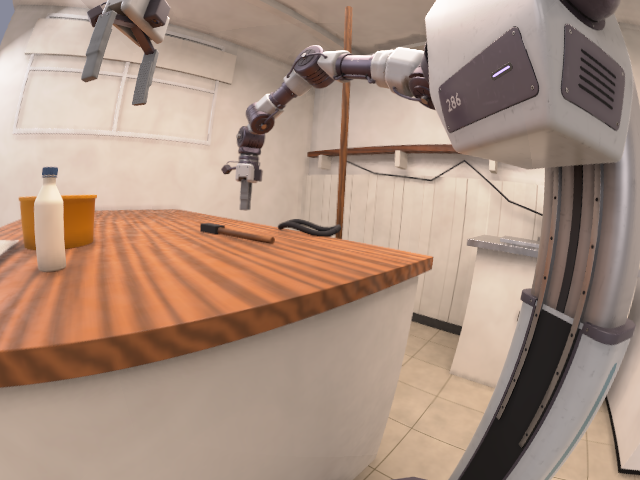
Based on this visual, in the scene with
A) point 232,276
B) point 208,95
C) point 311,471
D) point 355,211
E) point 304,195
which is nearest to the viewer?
point 232,276

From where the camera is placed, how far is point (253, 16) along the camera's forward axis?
5.991 ft

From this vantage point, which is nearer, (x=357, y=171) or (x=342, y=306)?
(x=342, y=306)

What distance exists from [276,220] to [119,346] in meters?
2.95

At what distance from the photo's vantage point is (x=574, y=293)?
0.849 ft

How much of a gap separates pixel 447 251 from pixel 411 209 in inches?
19.79

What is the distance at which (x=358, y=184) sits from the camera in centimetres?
278.1

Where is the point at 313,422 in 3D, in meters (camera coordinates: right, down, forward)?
(-0.014, 0.382, 0.492)

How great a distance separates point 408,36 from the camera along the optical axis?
198.9cm

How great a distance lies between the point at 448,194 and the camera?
2147mm

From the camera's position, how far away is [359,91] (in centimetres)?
276.6

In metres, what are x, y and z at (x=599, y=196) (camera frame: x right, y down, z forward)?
(0.348, -0.054, 0.215)

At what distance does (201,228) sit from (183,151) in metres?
1.69

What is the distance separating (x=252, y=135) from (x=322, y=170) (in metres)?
2.51

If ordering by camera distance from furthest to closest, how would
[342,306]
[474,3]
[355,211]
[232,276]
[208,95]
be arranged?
[355,211] > [208,95] > [342,306] > [232,276] > [474,3]

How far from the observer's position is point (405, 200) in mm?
2433

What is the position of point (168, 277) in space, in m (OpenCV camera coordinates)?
(-0.243, 0.060, 0.394)

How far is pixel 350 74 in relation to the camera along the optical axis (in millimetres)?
557

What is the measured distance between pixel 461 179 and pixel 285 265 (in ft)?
6.67

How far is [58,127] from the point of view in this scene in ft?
4.33

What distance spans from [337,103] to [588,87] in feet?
10.55

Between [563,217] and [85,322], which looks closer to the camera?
[85,322]
